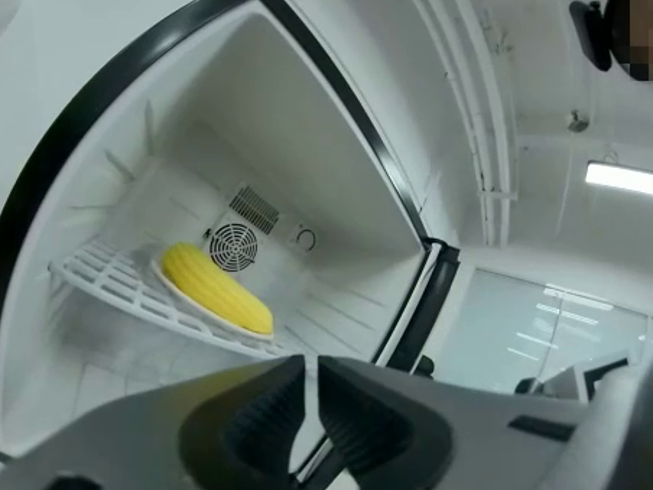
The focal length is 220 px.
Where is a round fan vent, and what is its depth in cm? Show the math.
Position in the image: (233, 246)
Edges: (210, 247), (256, 247)
Span in the image = 256 − 210 = 46 px
True span ≈ 7.7 cm
Distance = focal length × true span / span in the image = 220 × 7.7 / 46 = 36.8 cm
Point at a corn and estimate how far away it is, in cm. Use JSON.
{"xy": [188, 266], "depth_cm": 22.6}
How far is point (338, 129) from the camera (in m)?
0.19
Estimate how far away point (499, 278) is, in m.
2.21
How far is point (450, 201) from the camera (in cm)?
206.3
